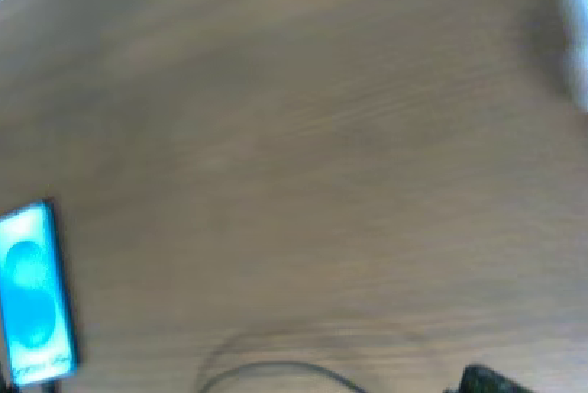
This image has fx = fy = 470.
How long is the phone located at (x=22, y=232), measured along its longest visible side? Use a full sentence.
Measured along its longest side, the phone located at (x=22, y=232) is about 161 millimetres.

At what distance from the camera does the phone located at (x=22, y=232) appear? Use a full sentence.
Relative to the camera, the phone located at (x=22, y=232) sits at a depth of 447 millimetres.

